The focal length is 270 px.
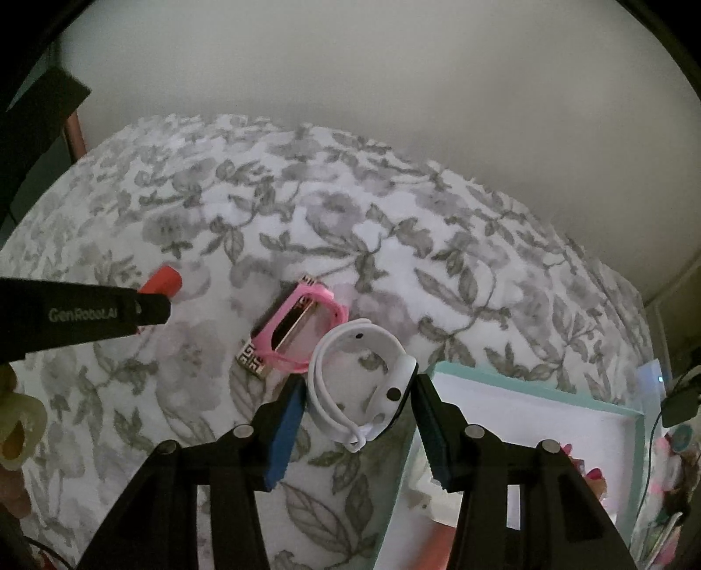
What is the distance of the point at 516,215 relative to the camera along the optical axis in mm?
310

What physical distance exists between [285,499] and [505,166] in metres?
0.48

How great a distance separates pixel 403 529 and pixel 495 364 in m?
0.14

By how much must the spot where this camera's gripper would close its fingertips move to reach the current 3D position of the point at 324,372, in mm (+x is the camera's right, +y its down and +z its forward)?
(-21, 6, 46)

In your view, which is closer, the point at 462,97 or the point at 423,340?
the point at 423,340

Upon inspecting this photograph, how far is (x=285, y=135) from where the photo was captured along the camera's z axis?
33.6cm

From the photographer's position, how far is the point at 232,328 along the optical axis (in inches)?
7.14

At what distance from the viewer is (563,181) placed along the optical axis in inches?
11.78

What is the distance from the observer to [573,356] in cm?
20.8

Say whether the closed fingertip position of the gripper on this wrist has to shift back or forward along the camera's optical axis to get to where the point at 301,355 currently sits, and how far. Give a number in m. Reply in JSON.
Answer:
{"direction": "forward", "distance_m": 0.050}

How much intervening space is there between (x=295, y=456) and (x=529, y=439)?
6.85 inches

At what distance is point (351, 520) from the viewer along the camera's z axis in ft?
0.42

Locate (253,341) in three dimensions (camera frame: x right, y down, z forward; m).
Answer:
(-0.058, 0.019, 0.146)

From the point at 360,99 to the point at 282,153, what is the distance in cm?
16.4

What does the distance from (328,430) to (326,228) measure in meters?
0.18

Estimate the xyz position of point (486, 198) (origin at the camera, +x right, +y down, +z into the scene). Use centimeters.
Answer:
(17.8, -15.0, 31.4)

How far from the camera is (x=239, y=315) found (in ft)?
0.61

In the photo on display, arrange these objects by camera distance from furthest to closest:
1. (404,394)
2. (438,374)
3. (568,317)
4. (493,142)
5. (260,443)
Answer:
(493,142) → (568,317) → (438,374) → (404,394) → (260,443)

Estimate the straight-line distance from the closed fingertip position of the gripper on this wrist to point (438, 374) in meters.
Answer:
0.06

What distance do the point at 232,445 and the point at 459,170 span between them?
1.371ft

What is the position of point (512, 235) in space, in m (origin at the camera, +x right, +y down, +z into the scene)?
(0.193, -0.090, 0.282)

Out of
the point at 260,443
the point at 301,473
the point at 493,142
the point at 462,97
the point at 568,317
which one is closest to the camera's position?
the point at 260,443

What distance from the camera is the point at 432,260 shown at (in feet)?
0.77

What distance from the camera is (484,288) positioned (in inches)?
8.87

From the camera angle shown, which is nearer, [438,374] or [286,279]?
[438,374]

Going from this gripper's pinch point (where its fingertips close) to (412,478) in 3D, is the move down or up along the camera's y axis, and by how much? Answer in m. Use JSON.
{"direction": "down", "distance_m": 0.065}

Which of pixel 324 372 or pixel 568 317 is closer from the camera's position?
pixel 324 372
